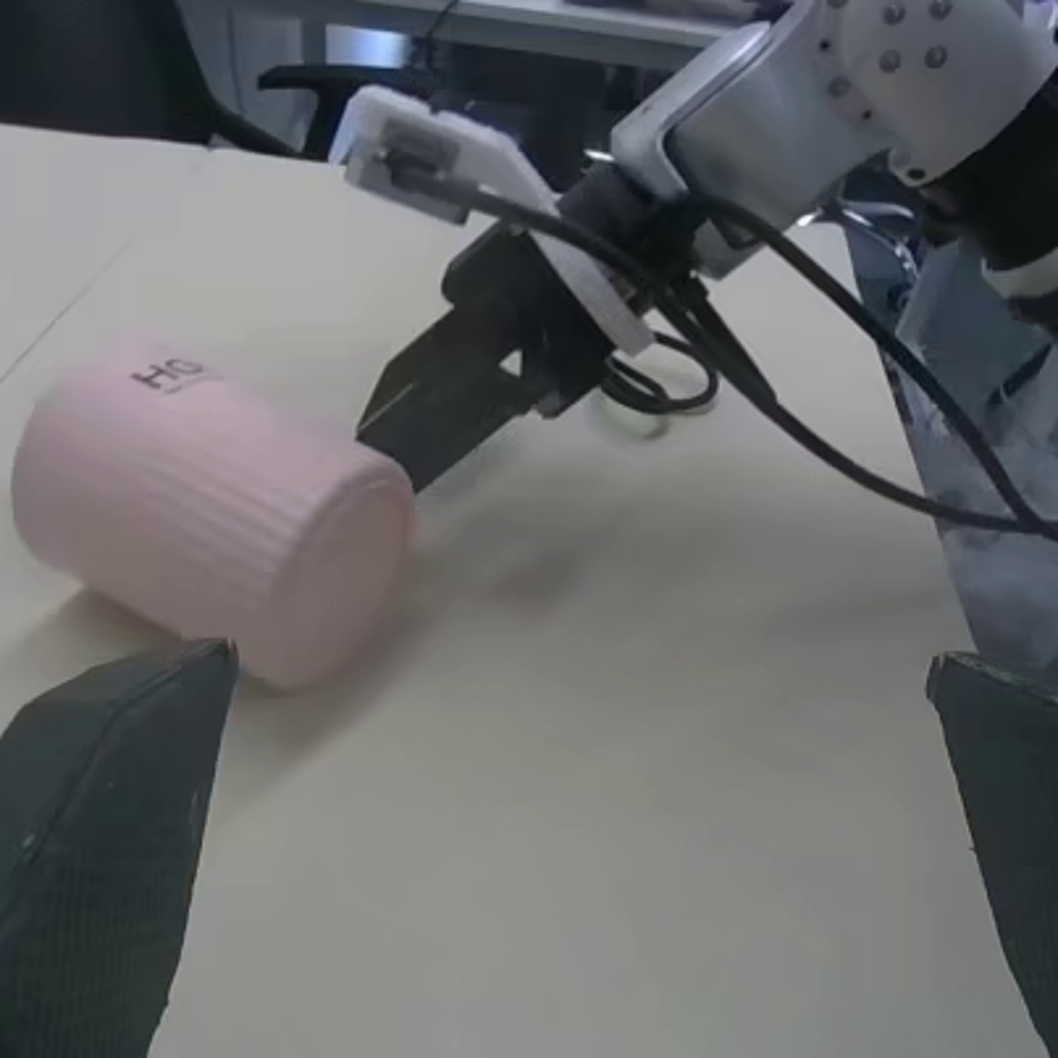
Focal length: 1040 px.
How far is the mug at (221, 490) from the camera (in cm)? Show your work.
Actual size ≈ 7.4 cm
Edge pixels: (156, 623), (265, 404)
Size in the image = √((265 - 156)² + (623 - 404)²) = 245 px
Distance = focal length × actual size / size in the image = 1040 × 7.4 / 245 = 31.4 cm
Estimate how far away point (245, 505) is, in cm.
29.3
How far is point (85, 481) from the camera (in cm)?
30.8
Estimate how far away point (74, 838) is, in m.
0.07
